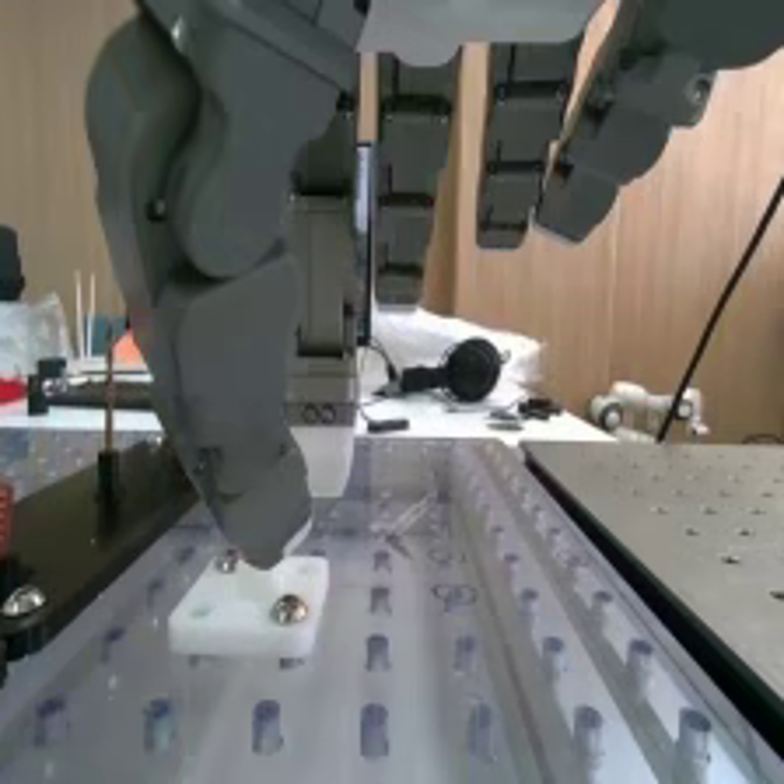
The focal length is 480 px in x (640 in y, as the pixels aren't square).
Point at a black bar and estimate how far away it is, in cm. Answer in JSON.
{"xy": [131, 544], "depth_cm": 17.4}
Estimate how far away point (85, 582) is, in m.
0.147
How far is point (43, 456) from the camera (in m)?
0.295
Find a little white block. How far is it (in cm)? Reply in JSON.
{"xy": [208, 617], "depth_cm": 13.0}
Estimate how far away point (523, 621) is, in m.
0.149
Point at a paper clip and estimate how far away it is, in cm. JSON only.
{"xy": [453, 596], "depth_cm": 16.1}
